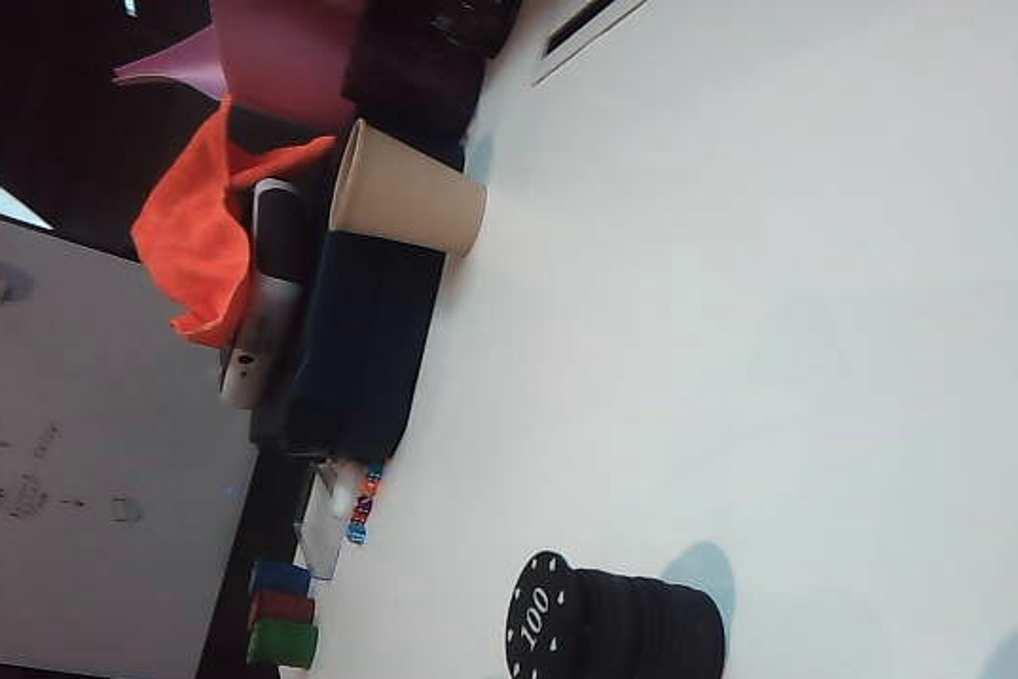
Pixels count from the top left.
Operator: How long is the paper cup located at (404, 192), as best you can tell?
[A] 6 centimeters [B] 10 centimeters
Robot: B
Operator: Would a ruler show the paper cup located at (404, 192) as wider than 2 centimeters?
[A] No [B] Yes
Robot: B
